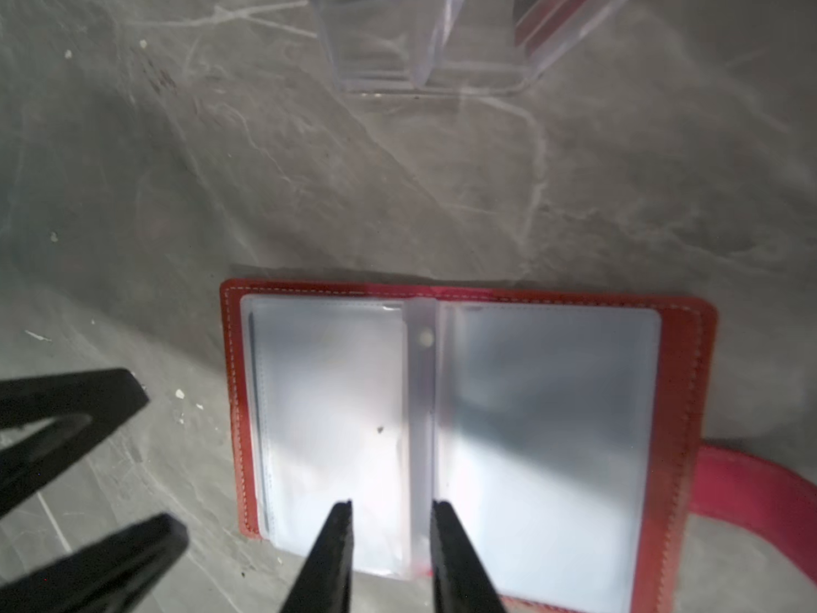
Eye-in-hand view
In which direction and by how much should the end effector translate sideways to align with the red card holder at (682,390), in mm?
right: 86 mm
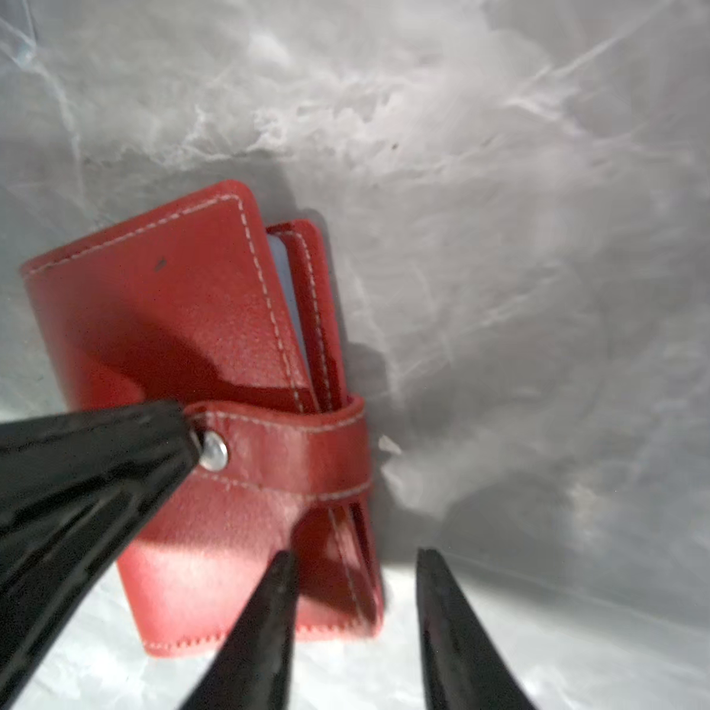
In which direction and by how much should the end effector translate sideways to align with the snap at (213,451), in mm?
left: 31 mm
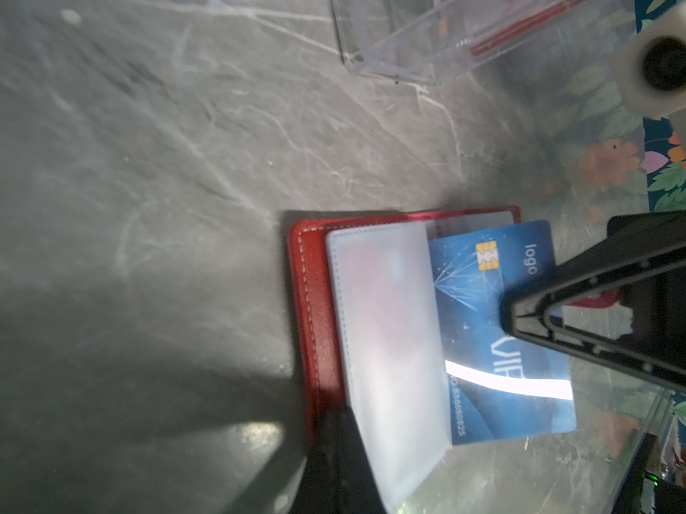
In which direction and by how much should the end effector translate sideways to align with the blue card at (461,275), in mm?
right: 53 mm
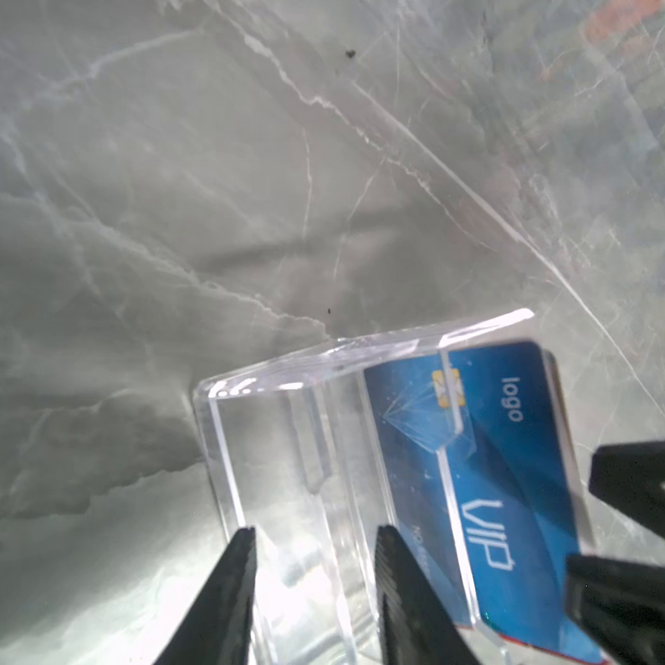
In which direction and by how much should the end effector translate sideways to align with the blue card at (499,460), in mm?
right: 50 mm
